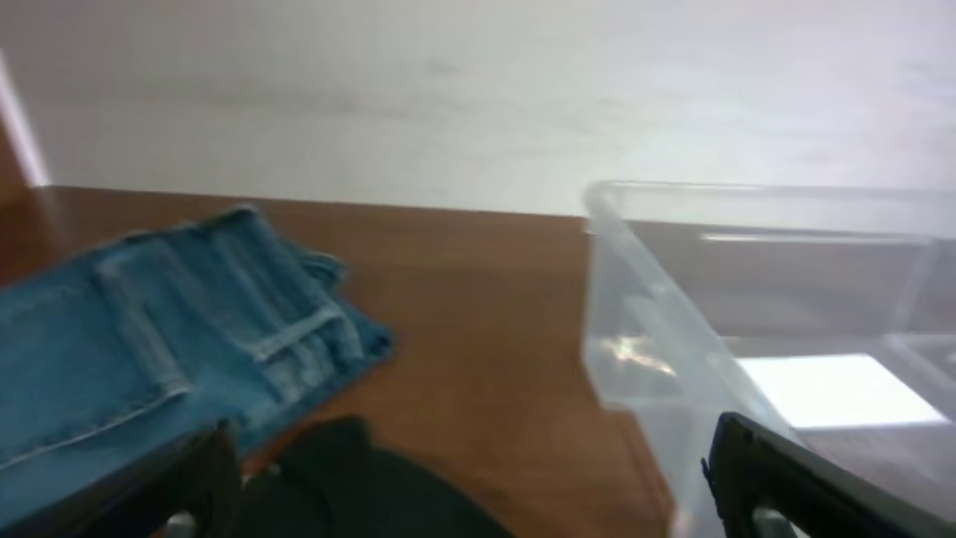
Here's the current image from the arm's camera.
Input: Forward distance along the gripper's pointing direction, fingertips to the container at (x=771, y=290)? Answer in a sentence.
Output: The remaining forward travel before the fingers are even with the container at (x=771, y=290) is 27.4cm.
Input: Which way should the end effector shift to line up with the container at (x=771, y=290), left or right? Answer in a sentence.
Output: Relative to my fingers, the container at (x=771, y=290) is on my right.
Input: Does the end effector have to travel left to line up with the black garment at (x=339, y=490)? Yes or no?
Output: yes
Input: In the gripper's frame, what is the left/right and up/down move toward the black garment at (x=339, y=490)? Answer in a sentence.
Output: To line the gripper up with the black garment at (x=339, y=490) in its own frame, it should move 7.7cm left and 15.4cm down.
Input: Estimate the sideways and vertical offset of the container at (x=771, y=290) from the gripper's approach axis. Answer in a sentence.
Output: To line the gripper up with the container at (x=771, y=290) in its own frame, it should move 23.7cm right and 11.4cm down.
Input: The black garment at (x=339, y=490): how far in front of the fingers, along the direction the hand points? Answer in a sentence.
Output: The fingertips would come level with the black garment at (x=339, y=490) after a forward move of 11.4cm.
